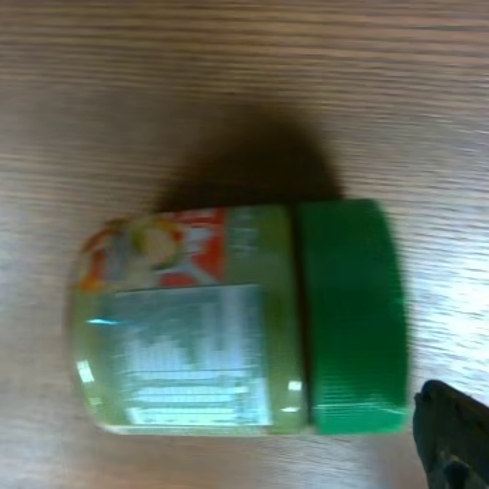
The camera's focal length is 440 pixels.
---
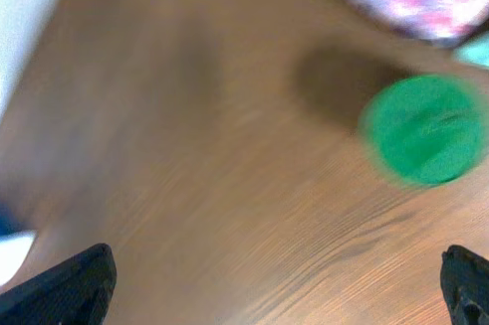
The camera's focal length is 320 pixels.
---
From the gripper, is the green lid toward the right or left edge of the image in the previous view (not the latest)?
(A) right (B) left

(A) right

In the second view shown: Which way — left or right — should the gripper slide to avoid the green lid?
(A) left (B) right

(A) left

